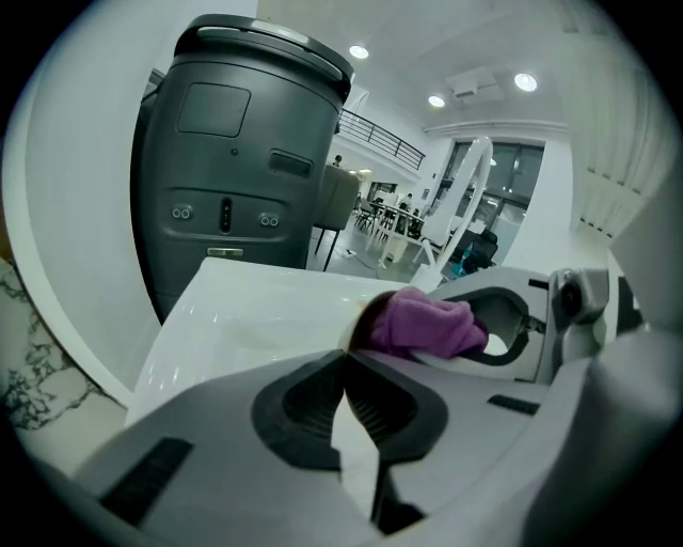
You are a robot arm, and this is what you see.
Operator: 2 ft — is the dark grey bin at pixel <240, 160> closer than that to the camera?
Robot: yes
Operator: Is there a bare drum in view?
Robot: no
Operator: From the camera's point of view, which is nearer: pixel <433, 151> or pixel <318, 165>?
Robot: pixel <318, 165>
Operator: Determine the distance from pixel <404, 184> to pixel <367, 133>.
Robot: around 7 ft
